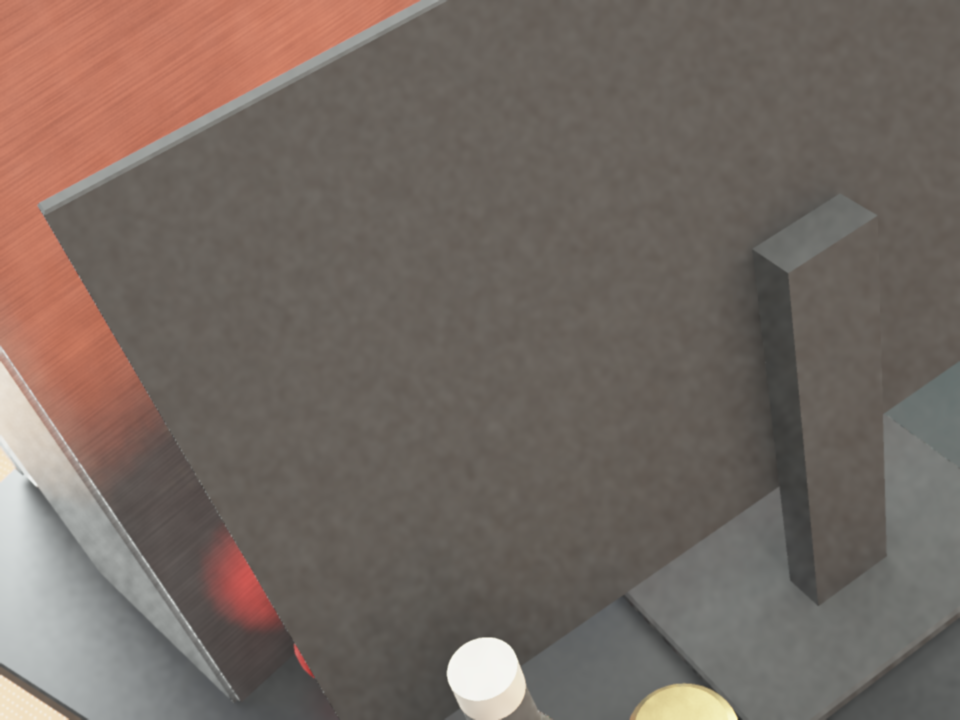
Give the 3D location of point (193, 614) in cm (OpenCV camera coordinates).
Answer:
(-17.1, 15.2, 78.7)

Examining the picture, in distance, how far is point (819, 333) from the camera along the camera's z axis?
644 millimetres

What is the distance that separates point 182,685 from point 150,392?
44.2cm

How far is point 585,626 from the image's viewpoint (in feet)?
2.722

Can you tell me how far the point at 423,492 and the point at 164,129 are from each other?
0.220 meters

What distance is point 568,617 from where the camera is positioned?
0.703 metres

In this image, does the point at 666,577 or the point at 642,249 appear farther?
the point at 666,577

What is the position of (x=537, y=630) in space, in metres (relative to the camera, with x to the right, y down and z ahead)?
(0.030, 0.143, 0.694)

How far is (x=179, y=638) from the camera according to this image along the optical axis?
843mm

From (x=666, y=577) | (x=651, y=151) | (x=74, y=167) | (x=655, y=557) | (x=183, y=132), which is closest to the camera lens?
(x=183, y=132)

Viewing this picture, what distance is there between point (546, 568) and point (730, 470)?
0.120 m

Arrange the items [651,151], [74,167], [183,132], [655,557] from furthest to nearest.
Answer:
[655,557]
[74,167]
[651,151]
[183,132]

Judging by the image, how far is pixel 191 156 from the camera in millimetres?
443

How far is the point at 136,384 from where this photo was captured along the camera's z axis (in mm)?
690

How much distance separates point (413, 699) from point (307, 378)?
22.4 centimetres

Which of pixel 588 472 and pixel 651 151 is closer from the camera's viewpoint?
pixel 651 151

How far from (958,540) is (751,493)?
15.7 centimetres

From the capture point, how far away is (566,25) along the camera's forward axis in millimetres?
499

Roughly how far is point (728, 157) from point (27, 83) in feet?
1.027

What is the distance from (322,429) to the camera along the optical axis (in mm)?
539

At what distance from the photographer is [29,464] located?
33.02 inches

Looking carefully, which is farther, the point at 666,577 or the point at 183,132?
the point at 666,577

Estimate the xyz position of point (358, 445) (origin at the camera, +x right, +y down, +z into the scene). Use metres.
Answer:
(-0.051, 0.036, 0.555)
